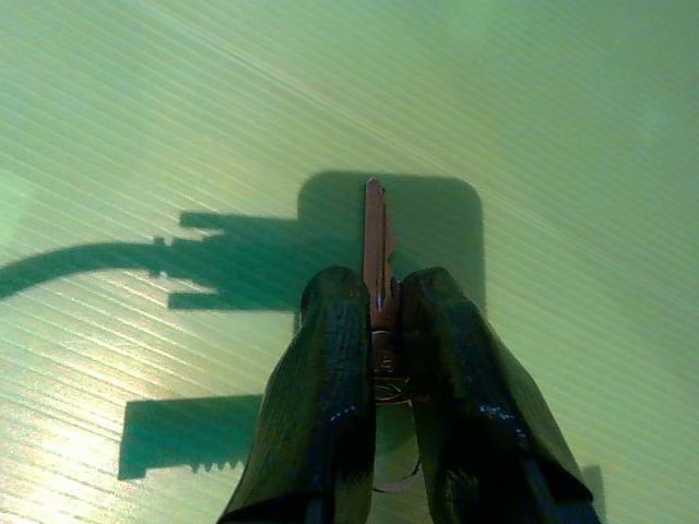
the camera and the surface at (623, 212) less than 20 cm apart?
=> yes
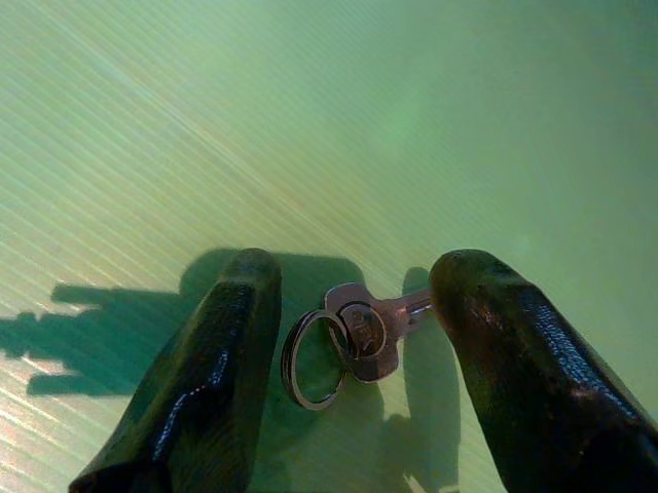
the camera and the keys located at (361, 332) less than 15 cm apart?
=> yes
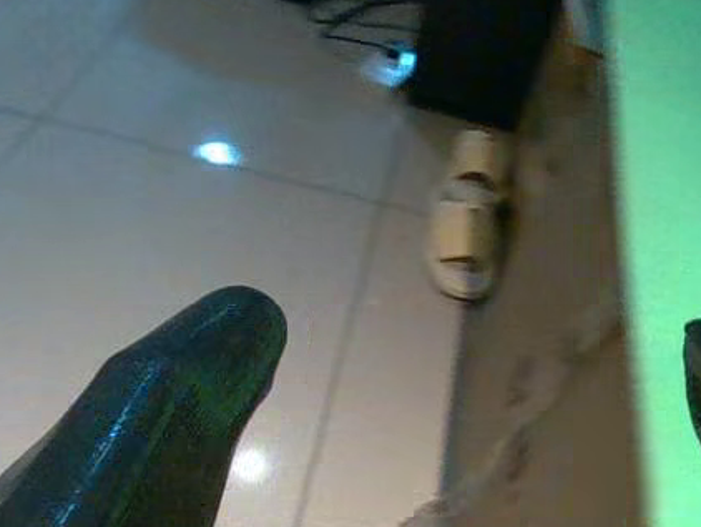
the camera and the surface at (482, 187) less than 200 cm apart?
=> yes
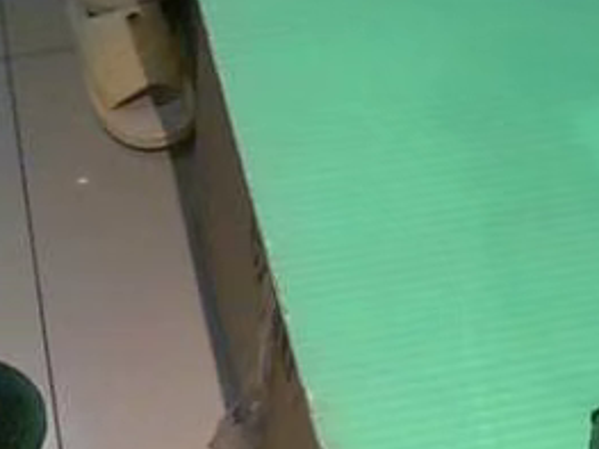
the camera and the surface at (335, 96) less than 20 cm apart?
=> no
